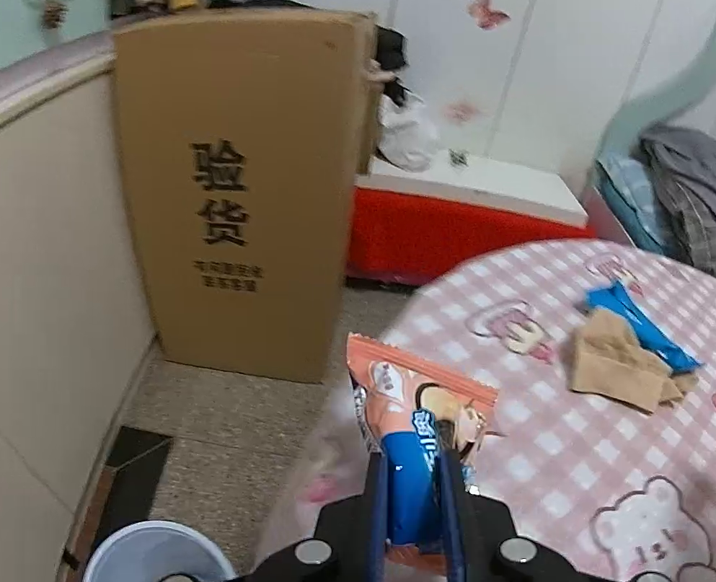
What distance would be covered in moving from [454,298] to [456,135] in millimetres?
1235

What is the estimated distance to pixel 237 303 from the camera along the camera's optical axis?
0.945m

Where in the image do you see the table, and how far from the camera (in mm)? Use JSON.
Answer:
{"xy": [658, 448], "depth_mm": 191}

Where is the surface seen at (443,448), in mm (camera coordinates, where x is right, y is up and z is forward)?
(23, -43, 113)

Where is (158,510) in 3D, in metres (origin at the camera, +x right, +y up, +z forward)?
(-0.433, -0.437, 0.777)

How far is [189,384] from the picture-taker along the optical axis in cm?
104.5

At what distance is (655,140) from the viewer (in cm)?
112.5

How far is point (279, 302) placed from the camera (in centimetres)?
93.9

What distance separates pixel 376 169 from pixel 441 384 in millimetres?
1098

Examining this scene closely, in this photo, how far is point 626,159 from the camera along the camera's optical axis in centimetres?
122.9

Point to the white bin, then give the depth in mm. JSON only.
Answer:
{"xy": [153, 567], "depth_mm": 573}

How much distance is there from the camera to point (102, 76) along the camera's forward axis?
2.088 ft

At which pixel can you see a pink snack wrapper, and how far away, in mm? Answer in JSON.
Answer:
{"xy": [417, 409], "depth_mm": 122}

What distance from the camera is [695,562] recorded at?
0.136 meters

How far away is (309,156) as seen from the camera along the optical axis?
735 millimetres

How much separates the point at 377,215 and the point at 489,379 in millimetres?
997

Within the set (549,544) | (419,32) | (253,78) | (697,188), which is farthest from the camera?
(419,32)

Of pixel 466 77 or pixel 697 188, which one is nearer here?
pixel 697 188

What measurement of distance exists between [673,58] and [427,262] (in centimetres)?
110.3

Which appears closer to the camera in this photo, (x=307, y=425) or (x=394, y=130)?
(x=307, y=425)
